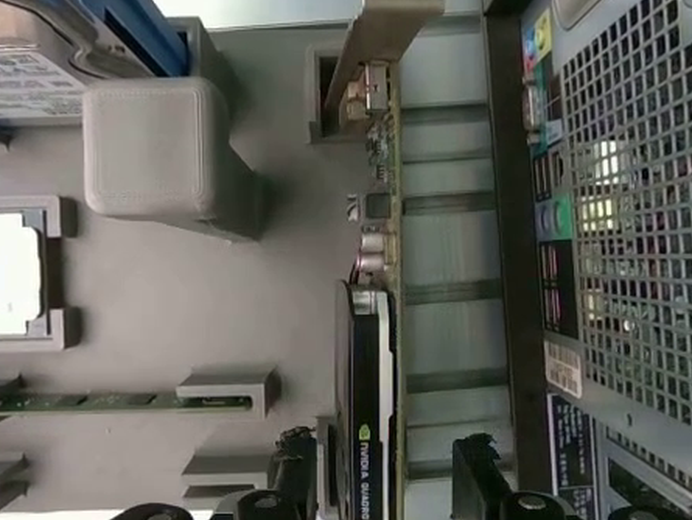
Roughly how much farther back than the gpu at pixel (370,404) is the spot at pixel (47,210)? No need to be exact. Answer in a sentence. The spot at pixel (47,210) is 77 millimeters farther back.
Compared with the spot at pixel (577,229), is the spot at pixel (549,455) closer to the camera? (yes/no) No.
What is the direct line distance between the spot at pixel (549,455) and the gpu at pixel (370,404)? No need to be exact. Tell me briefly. 117 millimeters
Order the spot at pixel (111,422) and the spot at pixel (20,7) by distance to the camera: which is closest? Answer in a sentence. The spot at pixel (20,7) is in front.
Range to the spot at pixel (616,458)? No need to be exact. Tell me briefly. Approximately 230 millimeters.
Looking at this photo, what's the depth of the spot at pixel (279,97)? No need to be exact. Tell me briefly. 269 millimeters, roughly.
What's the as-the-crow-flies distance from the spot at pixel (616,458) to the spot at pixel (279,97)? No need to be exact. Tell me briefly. About 202 millimeters.
